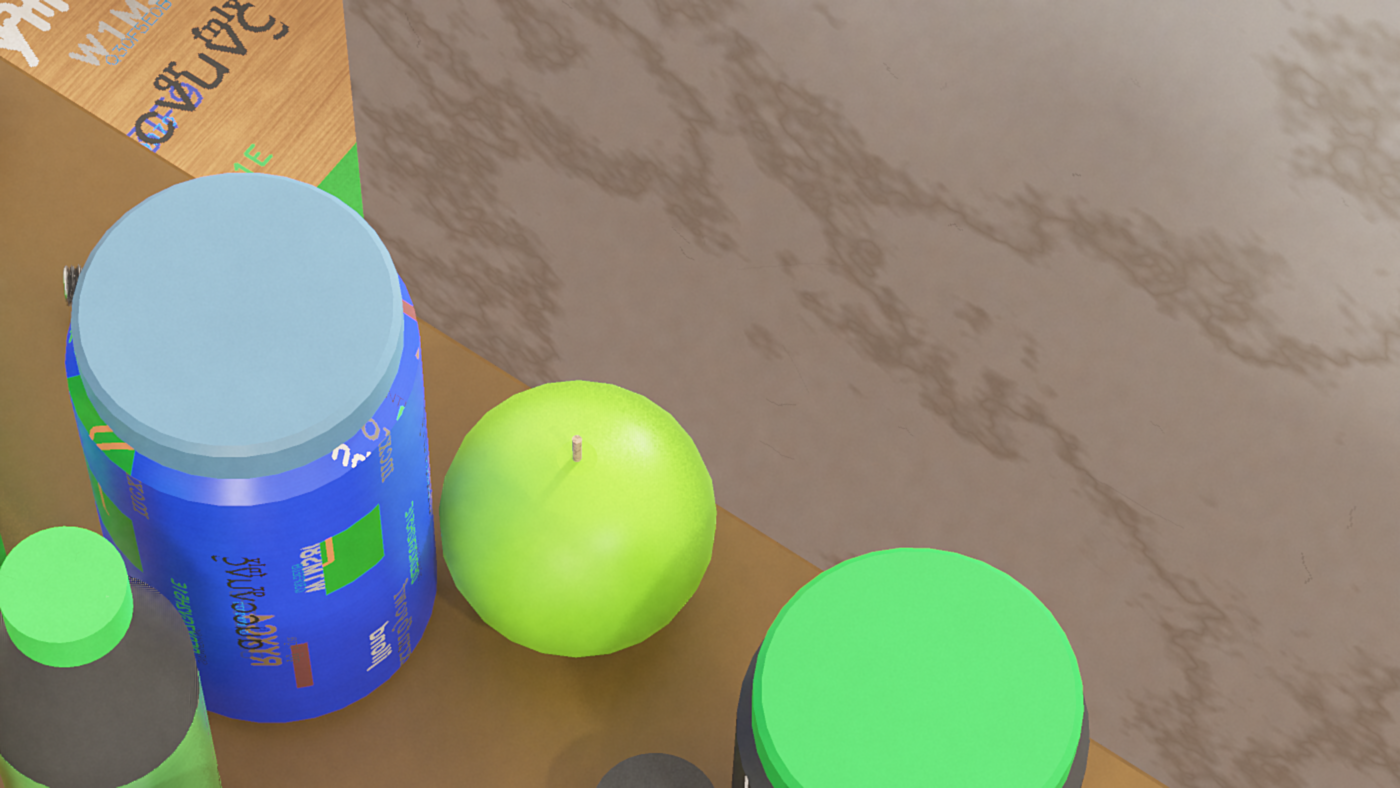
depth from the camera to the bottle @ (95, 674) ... 936 millimeters.
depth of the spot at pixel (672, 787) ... 1037 millimeters.
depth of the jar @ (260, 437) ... 941 millimeters.
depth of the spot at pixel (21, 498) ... 1101 millimeters.
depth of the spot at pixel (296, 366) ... 951 millimeters.
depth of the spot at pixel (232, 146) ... 2071 millimeters.
